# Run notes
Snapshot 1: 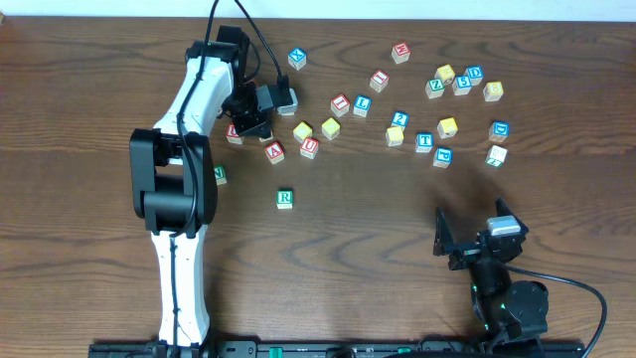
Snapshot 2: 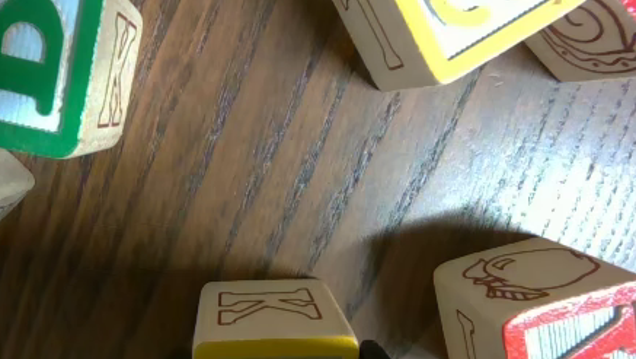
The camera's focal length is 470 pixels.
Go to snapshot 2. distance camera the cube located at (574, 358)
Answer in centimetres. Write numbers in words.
Nine centimetres
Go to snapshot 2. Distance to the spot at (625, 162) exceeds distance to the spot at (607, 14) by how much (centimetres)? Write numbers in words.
Three centimetres
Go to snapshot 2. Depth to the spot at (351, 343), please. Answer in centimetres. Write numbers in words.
Eight centimetres
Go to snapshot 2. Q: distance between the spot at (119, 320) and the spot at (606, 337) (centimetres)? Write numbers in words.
Ten centimetres
